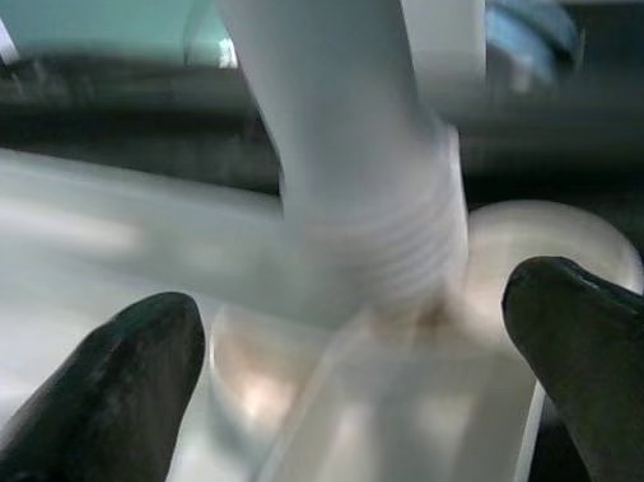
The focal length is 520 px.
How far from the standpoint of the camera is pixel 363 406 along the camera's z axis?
0.16m

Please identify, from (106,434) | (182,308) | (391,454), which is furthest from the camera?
(391,454)

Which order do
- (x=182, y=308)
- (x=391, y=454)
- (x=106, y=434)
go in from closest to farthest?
1. (x=106, y=434)
2. (x=182, y=308)
3. (x=391, y=454)

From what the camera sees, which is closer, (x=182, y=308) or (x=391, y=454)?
(x=182, y=308)

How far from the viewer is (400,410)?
0.16 m

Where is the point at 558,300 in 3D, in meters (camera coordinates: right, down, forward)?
(0.040, 0.010, 0.089)

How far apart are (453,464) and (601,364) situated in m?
0.09

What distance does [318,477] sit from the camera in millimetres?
155

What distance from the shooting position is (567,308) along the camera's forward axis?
0.09 metres

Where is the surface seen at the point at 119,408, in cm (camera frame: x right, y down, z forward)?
(-2.6, 2.2, 6.5)

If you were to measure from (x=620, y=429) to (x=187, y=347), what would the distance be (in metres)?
0.07

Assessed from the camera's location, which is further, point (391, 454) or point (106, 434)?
point (391, 454)

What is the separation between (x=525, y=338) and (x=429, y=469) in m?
0.07

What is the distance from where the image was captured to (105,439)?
0.06 meters

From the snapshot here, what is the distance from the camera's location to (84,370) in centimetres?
6.7

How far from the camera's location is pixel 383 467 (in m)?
0.15

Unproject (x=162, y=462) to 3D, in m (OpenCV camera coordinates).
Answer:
(-0.024, 0.033, 0.077)

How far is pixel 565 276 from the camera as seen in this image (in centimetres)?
8.9

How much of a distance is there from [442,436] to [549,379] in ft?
0.24

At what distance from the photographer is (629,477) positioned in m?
0.07
